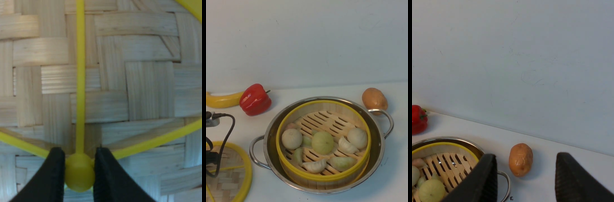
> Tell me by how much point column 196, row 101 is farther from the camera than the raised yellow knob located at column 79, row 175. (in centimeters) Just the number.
2.8
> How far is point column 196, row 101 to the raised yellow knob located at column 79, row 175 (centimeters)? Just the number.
7.2
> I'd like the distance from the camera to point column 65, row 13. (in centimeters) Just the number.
12.4
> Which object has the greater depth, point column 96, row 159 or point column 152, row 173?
point column 152, row 173
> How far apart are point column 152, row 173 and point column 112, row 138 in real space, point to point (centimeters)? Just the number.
2.8
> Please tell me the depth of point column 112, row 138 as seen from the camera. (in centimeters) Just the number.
12.5
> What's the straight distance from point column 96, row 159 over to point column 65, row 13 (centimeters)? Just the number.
7.1
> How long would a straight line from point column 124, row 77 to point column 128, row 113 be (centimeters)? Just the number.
1.8
